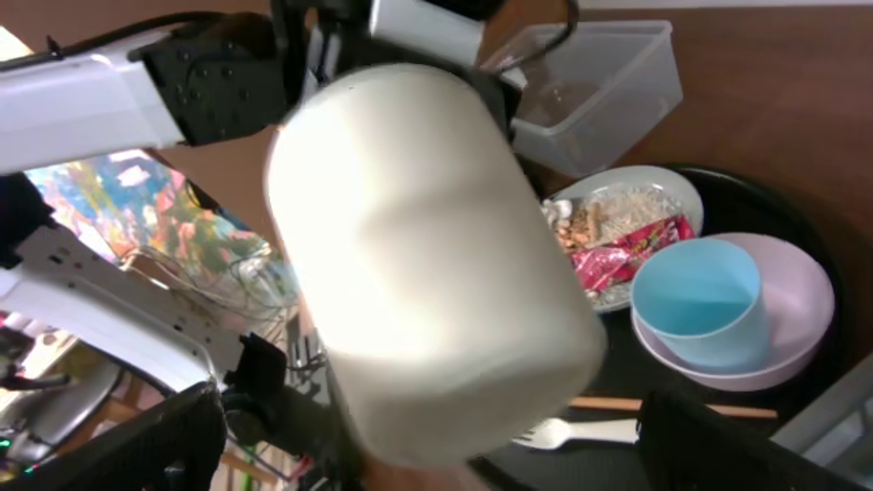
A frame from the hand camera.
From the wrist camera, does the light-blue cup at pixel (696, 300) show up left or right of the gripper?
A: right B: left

A

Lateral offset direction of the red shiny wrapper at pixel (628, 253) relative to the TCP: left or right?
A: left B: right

B

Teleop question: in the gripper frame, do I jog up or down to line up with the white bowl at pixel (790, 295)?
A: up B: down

B

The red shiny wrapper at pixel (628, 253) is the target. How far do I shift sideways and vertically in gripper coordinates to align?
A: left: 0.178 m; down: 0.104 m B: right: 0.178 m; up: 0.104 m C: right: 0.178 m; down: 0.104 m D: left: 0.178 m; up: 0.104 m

C

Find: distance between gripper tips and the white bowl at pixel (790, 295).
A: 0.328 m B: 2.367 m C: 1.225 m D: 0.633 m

A

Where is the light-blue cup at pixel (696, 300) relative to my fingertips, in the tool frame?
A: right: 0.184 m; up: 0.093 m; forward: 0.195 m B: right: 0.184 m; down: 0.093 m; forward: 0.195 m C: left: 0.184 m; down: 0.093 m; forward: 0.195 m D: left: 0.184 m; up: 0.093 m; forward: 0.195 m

B

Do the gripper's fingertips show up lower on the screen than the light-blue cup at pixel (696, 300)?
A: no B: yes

B

